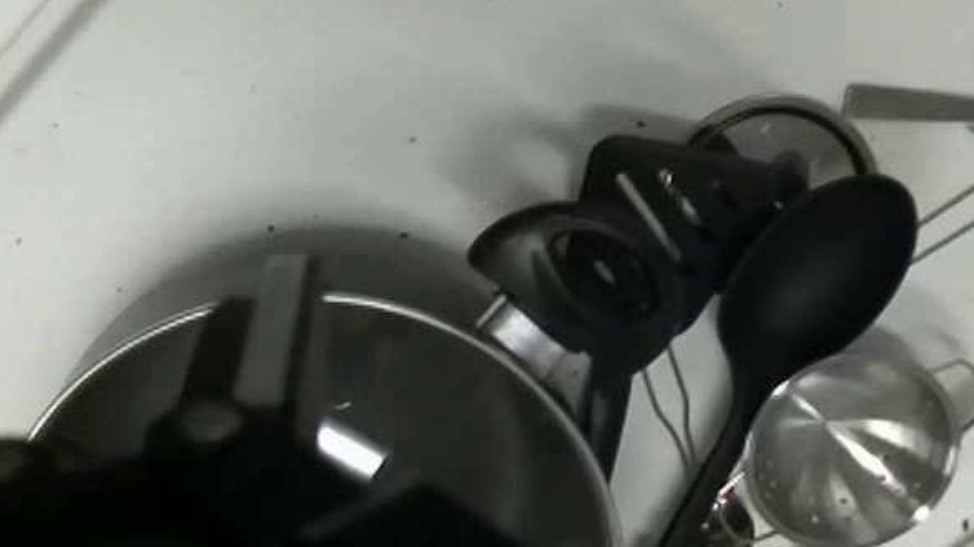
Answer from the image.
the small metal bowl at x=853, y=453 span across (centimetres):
8.9
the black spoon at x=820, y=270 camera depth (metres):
0.515
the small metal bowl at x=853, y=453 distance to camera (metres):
0.552
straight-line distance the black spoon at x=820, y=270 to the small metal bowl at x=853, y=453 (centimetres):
9.7
